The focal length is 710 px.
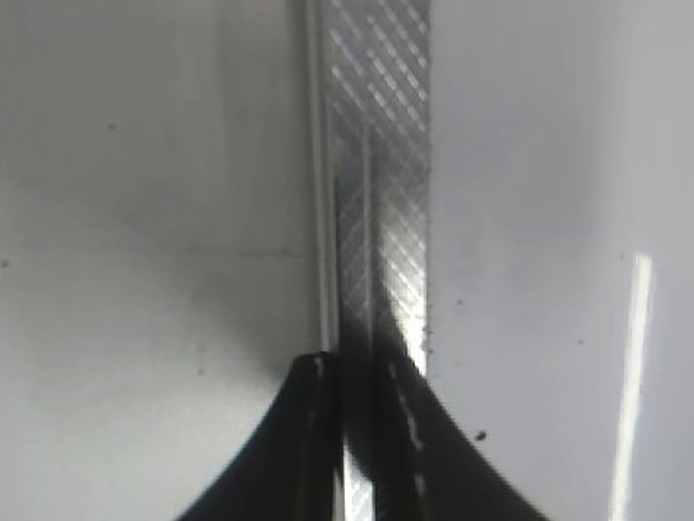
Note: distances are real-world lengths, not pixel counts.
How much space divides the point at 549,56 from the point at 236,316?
0.230 feet

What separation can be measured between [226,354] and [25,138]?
49 millimetres

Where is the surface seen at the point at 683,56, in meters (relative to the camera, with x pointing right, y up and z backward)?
(0.059, 0.036, -0.127)

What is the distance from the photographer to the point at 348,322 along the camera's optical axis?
122 mm

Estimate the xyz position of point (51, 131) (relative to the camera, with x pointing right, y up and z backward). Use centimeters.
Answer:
(-4.6, 2.0, -10.9)

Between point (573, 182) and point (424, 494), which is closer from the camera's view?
point (424, 494)

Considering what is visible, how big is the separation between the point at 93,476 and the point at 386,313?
6.0 centimetres

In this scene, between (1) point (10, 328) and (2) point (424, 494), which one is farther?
(1) point (10, 328)

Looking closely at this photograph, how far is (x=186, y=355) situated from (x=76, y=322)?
0.019m

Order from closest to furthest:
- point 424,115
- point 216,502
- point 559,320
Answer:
point 216,502
point 424,115
point 559,320

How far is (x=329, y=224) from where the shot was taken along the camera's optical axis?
4.67 inches

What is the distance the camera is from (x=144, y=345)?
0.124 metres

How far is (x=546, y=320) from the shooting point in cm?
14.0

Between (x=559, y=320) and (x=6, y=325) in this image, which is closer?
(x=6, y=325)

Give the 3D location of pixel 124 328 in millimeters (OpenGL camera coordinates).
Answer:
(-38, -12, -122)

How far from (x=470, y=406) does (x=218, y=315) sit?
0.173 ft

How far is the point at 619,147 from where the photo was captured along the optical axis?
0.131 meters

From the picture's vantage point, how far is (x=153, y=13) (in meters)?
0.106

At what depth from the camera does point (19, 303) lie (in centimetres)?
11.7

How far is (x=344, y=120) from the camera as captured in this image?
0.366 feet

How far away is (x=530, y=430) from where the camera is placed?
0.148 metres

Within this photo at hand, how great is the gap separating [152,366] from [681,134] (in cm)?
10.4

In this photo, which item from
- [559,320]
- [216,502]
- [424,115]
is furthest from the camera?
[559,320]
